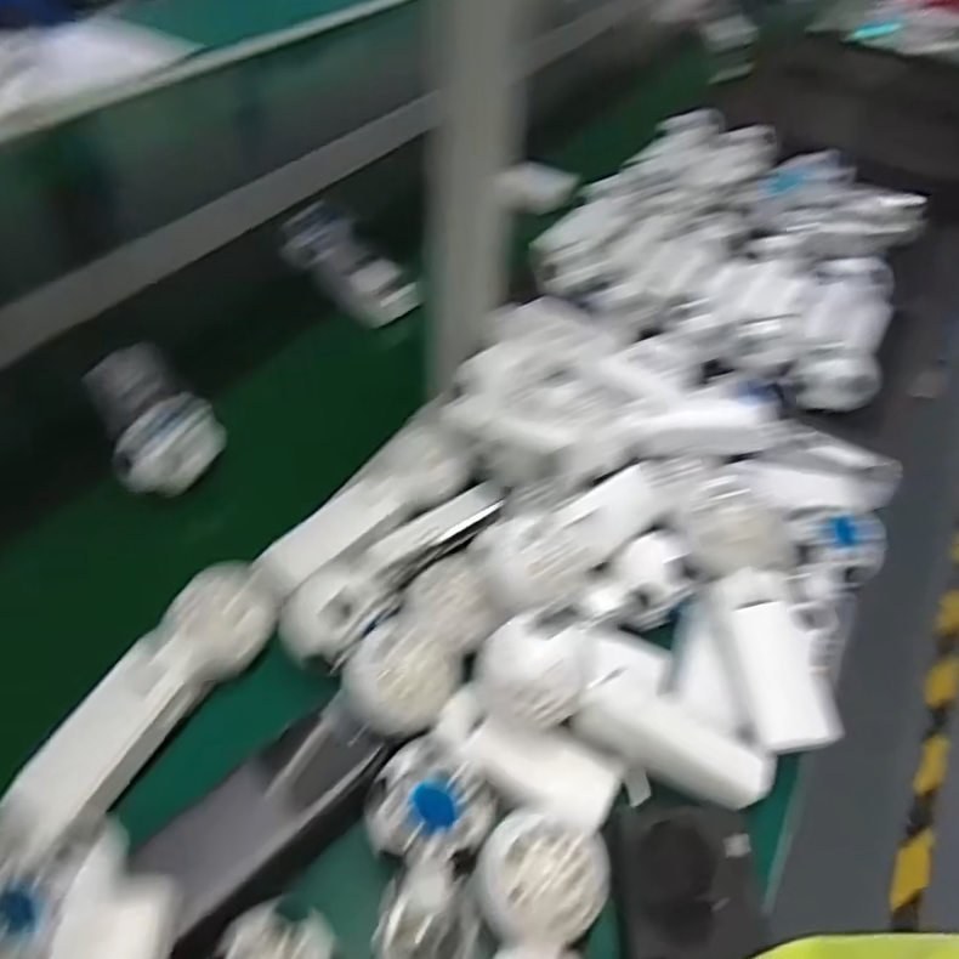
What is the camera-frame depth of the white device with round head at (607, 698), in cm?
42.7
